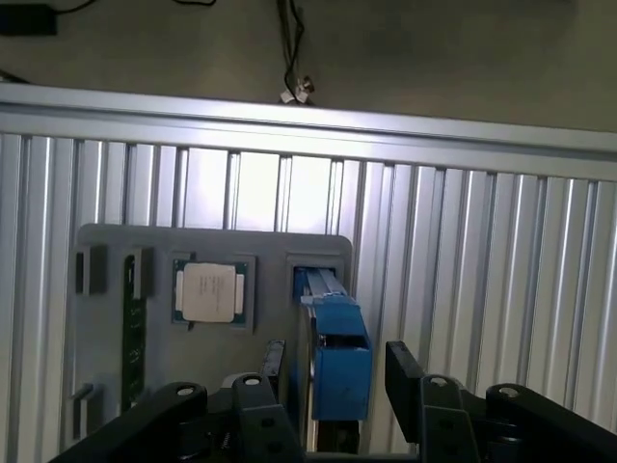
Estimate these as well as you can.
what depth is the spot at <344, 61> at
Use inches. 43.2 in.
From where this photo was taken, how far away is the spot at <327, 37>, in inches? 43.2 in.
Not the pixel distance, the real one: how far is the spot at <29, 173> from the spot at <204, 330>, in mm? 180 mm.
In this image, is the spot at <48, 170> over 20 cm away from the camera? Yes.
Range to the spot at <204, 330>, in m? 0.287 m.
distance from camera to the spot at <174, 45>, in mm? 1093 mm.
